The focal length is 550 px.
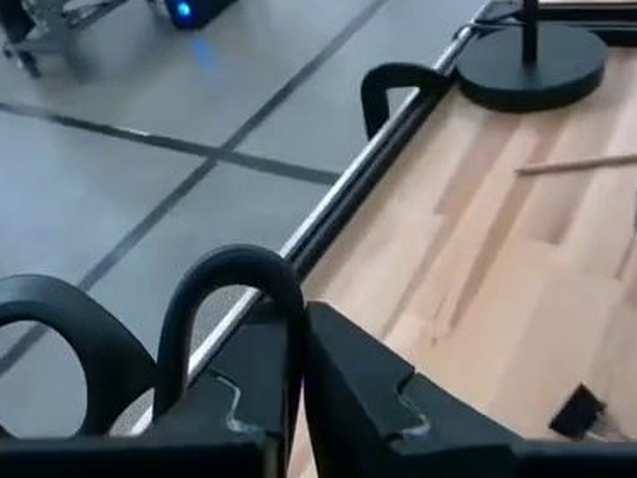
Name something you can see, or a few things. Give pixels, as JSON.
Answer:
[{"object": "small scissors", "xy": [116, 357]}]

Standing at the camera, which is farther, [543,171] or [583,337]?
[543,171]

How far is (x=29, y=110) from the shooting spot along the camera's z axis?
127.92 inches

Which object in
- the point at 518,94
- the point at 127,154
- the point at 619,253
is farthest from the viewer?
the point at 127,154

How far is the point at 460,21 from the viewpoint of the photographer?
2.802 m

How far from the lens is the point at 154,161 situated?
2.492m

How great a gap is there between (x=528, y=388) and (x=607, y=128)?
0.313 metres

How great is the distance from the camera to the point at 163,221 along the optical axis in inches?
84.44

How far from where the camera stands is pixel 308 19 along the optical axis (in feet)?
10.627

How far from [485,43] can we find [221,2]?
3.304 meters

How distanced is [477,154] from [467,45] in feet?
0.672

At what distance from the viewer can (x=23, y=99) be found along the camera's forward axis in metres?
3.392

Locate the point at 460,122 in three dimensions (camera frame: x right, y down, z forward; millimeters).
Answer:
(158, -133, 646)

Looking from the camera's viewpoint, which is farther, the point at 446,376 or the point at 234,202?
the point at 234,202

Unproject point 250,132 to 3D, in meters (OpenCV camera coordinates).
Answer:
(-0.314, -0.482, 2.482)

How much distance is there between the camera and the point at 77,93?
10.683 feet

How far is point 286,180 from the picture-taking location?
2162 mm

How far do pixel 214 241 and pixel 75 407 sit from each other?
0.725m
